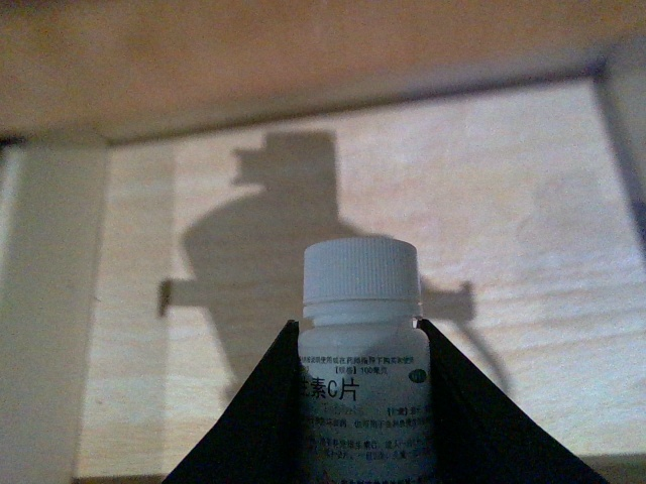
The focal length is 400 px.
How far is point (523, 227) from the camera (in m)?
0.21
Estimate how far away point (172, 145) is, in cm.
26.6
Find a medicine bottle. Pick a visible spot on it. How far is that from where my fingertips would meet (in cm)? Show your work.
Where the fingertips would meet: at (354, 337), depth ≈ 10.0 cm
Medicine bottle: at (364, 350), depth ≈ 7.6 cm
Ahead = object depth − fingertip depth = 7.6 − 10.0 = -2.4 cm
Right of the fingertips ≈ 0.0 cm
Down from the fingertips ≈ -0.3 cm
Straight-line distance = √(ahead² + right² + down²) = √((-2.4)² + 0.0² + (-0.3)²) = 2.4 cm
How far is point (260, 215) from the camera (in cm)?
24.0
